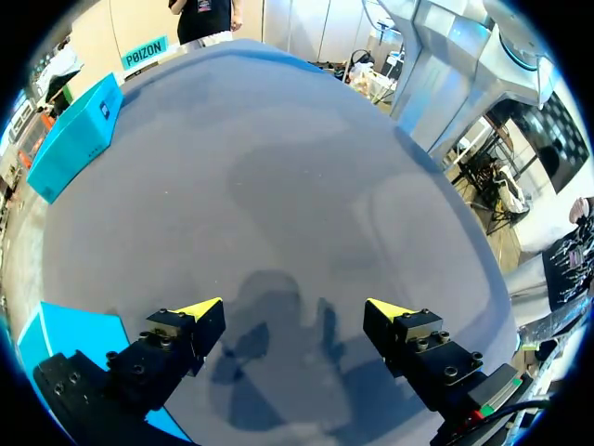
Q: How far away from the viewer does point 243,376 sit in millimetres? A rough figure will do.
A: 169
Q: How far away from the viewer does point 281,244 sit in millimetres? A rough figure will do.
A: 237
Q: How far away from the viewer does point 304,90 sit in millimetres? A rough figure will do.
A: 390
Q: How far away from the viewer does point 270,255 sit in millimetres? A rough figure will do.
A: 231
